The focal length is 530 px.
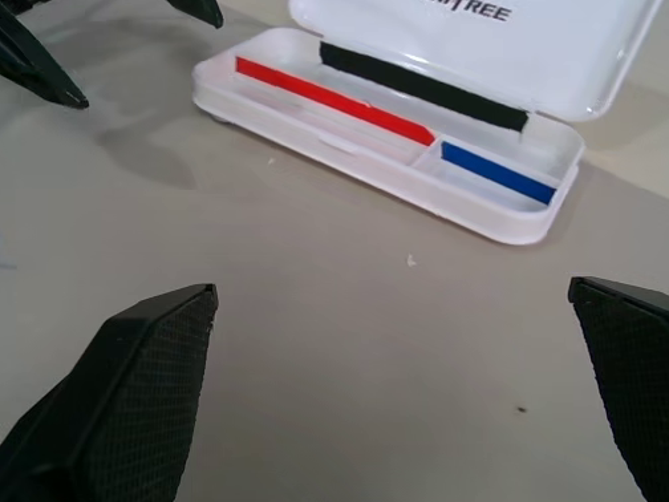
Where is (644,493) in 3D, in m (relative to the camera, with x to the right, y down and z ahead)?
(0.046, 0.036, 0.076)

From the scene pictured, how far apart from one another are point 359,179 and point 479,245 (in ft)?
0.233

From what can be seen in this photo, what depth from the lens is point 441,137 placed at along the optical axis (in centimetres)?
28.9

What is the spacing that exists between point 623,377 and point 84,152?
28.0 centimetres

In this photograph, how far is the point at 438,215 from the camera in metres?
0.257

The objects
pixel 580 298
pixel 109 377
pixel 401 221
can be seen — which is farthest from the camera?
pixel 401 221

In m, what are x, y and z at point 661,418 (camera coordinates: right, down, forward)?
(0.046, 0.023, 0.071)

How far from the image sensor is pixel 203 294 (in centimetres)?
9.6

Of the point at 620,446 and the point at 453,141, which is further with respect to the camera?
the point at 453,141

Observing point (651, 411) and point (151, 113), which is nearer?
point (651, 411)

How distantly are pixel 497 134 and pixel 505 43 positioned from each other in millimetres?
51

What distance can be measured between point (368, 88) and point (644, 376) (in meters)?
0.291

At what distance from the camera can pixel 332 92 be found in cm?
31.8

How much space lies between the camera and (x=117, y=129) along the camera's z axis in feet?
0.976

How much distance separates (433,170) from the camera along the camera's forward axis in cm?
28.1

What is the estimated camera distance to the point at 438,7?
0.299m

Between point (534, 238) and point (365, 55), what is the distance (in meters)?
0.156

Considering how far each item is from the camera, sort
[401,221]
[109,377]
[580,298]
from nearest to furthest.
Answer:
[109,377]
[580,298]
[401,221]

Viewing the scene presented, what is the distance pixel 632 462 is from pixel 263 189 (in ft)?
0.710

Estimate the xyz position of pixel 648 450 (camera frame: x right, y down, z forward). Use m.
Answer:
(0.046, 0.029, 0.074)

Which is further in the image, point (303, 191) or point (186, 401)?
point (303, 191)

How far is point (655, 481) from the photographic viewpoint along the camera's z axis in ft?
0.238

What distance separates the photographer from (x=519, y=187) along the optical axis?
0.273 metres
